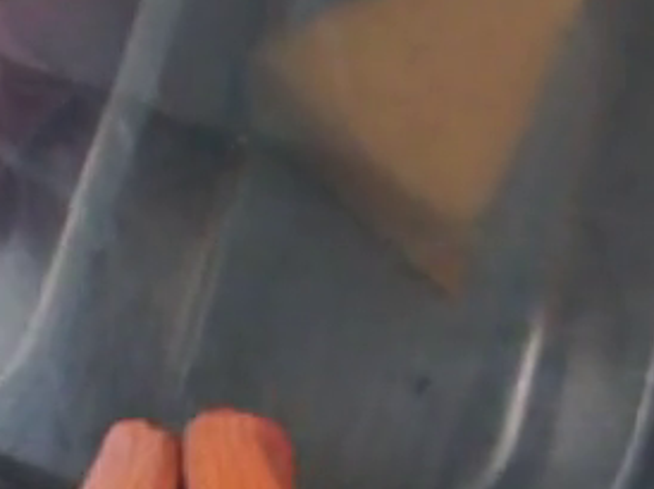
1. how far is it the point at (628, 480) to the point at (192, 356)
Report lengths in inches.
3.6
2. how far is it the point at (344, 409) to the point at (500, 421)
Report lengths in inches.
1.0
3. how far is it the point at (399, 473) to the point at (430, 473)
Report lengths in inches.
0.2
4. I want to know how far the point at (347, 440) is from the camera. Report lengths in inches.
8.3
5. What's the z-distance of the point at (628, 480) from the camera (inches)?
5.9
6. Let me know the depth of the point at (430, 473). Report lengths in inches.
8.2
7. i need the depth for the point at (192, 356)
Report lengths in inches.
8.5
